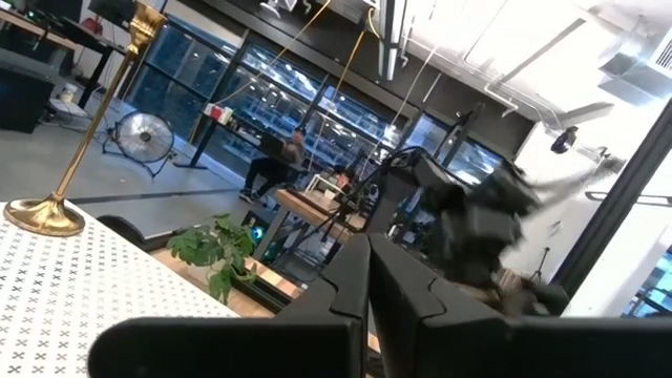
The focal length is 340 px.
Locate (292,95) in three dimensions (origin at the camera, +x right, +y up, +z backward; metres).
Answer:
(-0.509, 1.070, -3.751)

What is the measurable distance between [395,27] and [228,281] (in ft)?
7.407

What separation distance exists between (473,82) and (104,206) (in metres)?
3.429

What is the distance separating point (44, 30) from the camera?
2.694 m

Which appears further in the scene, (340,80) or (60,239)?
(340,80)

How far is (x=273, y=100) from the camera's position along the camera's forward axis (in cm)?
378.4

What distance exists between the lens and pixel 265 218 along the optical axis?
8.827 ft

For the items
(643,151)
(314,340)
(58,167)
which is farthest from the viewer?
(58,167)

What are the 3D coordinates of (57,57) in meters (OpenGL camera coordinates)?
(-2.504, 1.200, -2.994)

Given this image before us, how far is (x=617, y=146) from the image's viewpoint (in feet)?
9.697

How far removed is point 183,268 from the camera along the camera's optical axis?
68.6 cm

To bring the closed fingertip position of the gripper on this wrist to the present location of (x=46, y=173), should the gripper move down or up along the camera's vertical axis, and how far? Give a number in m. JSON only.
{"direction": "up", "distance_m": 0.155}

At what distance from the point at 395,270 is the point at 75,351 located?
279 mm

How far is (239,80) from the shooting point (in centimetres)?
381.2

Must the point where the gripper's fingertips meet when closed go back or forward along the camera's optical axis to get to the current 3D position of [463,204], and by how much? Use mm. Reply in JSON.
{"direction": "forward", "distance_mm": 308}

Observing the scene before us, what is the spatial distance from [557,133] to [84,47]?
4.777 m

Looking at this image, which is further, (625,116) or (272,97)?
(272,97)

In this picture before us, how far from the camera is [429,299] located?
0.211 ft

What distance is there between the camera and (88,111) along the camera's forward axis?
11.995ft

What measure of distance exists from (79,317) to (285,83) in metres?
3.739

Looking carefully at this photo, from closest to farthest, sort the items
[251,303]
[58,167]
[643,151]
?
1. [643,151]
2. [251,303]
3. [58,167]

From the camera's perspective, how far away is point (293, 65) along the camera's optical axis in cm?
373.3

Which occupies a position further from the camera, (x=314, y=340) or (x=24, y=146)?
(x=24, y=146)

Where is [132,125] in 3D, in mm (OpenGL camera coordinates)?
(-2085, 675, -3420)

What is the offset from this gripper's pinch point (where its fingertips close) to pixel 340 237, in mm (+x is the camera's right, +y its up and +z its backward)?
(2, -238, -1804)

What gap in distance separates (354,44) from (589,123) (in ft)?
7.708

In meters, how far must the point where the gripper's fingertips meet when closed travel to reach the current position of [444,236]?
0.313
